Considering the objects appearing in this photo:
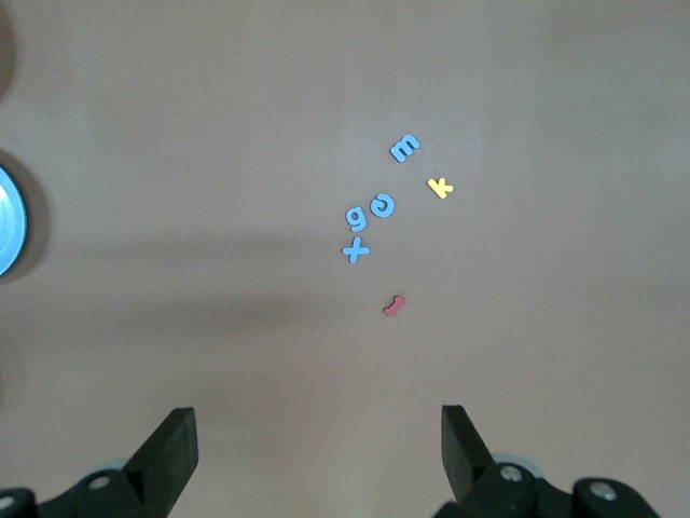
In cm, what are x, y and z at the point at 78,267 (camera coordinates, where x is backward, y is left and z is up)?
(-58.2, 37.8, -0.9)

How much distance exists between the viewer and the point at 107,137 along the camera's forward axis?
556mm

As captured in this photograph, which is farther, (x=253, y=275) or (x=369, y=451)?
(x=369, y=451)

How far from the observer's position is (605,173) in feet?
1.982

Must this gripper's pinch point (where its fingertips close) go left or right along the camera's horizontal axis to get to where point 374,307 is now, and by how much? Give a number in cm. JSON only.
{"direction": "right", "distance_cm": 5.1}

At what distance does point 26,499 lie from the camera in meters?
0.097

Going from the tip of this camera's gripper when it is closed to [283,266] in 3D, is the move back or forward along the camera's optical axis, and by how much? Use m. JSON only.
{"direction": "forward", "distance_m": 0.435}

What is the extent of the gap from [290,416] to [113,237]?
36.5 cm

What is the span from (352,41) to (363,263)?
0.991 ft

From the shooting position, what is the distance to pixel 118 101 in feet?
1.802

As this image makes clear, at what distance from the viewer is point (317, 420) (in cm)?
64.2

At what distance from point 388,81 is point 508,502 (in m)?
0.558

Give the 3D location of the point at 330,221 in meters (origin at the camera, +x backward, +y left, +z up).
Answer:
(-0.592, 0.024, 0.055)

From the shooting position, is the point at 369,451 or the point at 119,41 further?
the point at 369,451

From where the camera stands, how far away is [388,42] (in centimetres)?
55.7

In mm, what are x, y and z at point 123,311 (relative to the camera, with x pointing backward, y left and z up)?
(-596, 322, -73)

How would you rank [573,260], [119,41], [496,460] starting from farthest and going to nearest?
[496,460]
[573,260]
[119,41]

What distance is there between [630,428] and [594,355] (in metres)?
0.149

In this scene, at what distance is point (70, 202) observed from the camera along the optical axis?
566mm

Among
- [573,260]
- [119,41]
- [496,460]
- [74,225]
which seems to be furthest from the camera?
[496,460]

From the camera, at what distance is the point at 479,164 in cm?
59.1

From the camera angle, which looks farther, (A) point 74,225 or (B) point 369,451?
(B) point 369,451

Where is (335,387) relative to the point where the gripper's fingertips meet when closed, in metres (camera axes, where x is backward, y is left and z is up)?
(-0.471, 0.007, -0.134)

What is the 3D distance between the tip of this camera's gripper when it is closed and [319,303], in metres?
0.448

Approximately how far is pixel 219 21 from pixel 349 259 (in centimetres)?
36.0

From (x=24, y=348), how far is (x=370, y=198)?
0.543 metres

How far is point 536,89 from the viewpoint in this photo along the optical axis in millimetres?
578
